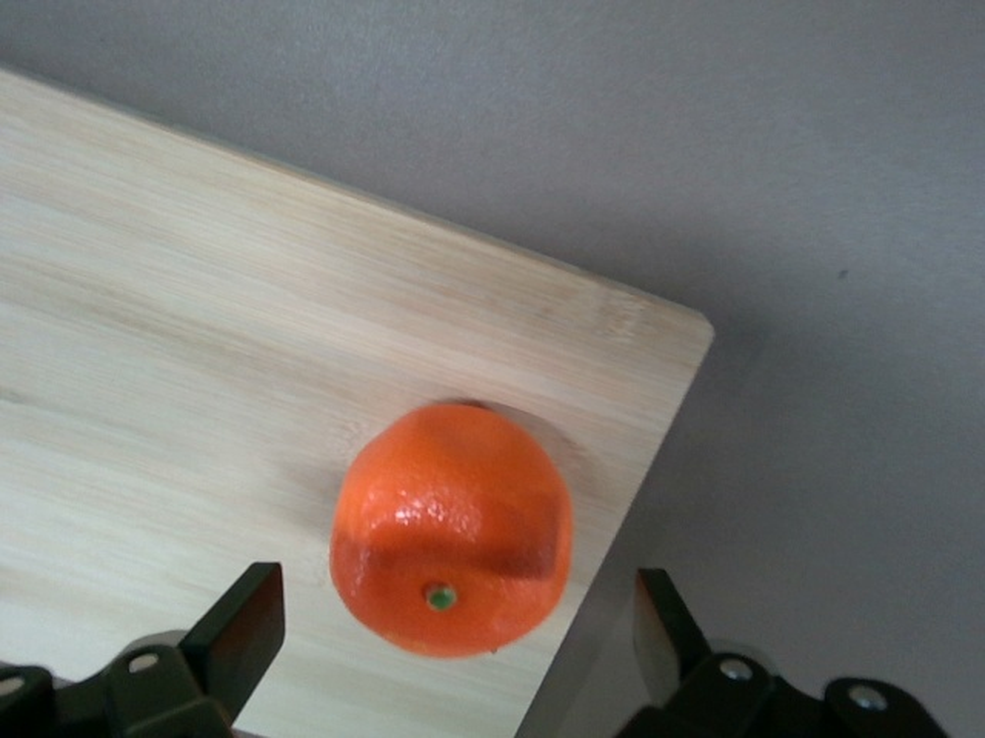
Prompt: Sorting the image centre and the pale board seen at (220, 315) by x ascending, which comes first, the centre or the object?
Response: The object.

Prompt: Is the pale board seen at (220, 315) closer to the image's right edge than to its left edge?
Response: No.

